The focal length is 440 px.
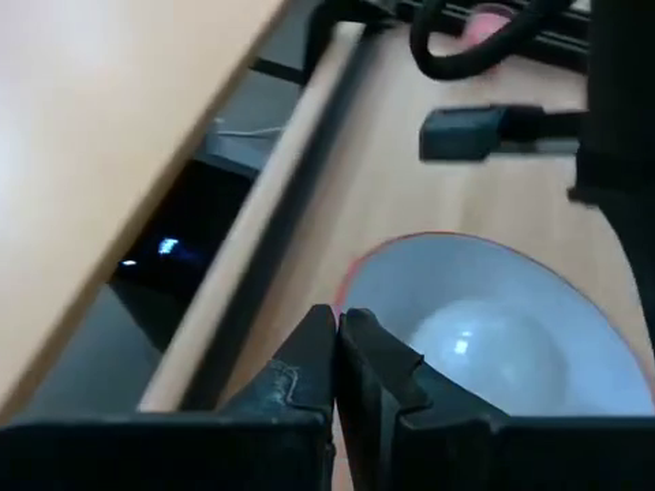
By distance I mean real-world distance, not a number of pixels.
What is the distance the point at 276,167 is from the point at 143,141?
125 mm

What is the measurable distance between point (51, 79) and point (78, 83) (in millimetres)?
27

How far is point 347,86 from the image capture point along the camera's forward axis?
39.5 cm

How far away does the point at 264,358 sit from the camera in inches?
11.00

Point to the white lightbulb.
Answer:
(498, 348)

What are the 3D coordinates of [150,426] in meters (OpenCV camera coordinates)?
(-0.014, 0.014, 0.033)

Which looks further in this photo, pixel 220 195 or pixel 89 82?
pixel 220 195

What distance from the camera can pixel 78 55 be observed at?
1.362 ft

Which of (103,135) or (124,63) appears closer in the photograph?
(103,135)

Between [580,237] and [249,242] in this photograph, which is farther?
[580,237]

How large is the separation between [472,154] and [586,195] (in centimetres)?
3.9

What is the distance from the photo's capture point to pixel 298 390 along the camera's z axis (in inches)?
2.49

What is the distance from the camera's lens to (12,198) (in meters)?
0.330

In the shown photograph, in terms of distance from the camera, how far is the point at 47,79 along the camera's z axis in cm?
39.6

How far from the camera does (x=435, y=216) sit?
0.349 m

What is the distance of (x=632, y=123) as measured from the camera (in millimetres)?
133

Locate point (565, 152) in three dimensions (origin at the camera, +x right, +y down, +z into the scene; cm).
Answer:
(8.3, -3.3, 16.0)

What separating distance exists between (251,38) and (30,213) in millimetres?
271
